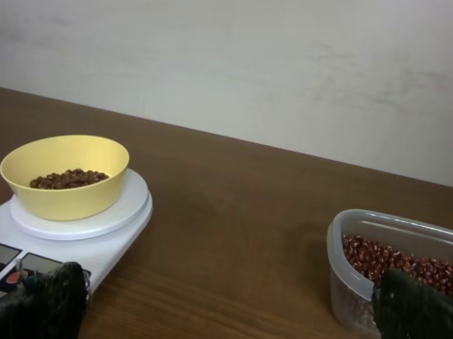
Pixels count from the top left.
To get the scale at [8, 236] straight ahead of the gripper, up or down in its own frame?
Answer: Down.
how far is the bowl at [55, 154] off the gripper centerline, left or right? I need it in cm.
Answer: Left by 21.3cm.
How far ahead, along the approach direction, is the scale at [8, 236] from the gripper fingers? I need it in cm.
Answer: 16.8cm.
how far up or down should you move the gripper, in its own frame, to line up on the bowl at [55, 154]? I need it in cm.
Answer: Down by 6.3cm.
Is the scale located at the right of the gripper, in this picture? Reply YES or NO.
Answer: NO.
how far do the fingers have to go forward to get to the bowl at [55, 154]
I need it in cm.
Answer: 26.0cm.
